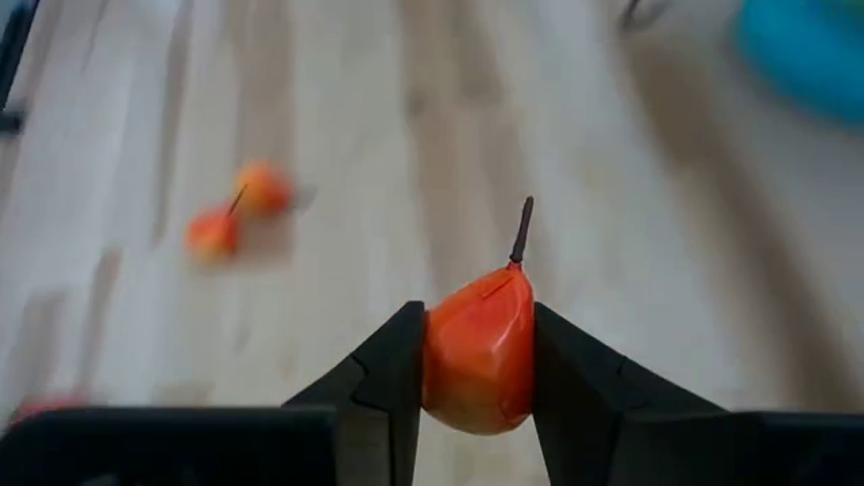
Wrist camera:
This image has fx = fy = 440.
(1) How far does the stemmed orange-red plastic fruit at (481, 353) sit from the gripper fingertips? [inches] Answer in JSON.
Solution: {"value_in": 0.8}
